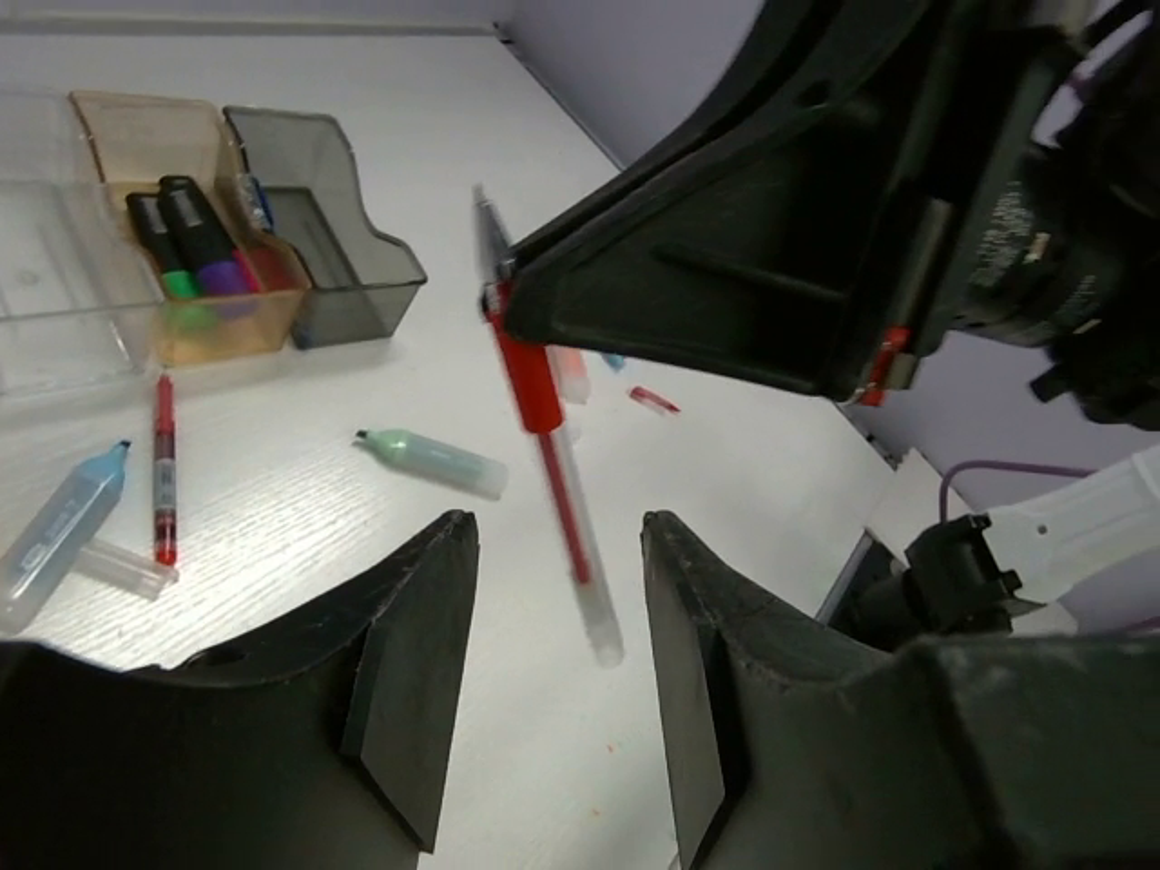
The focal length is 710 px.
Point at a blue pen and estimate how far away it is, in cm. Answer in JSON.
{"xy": [33, 566], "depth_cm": 31.6}
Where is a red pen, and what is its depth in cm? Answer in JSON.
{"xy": [164, 425], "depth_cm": 38.6}
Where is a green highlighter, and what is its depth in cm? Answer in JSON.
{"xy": [151, 231], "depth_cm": 43.9}
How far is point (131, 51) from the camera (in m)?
0.53
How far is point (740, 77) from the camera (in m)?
0.17
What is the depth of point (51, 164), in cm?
43.1
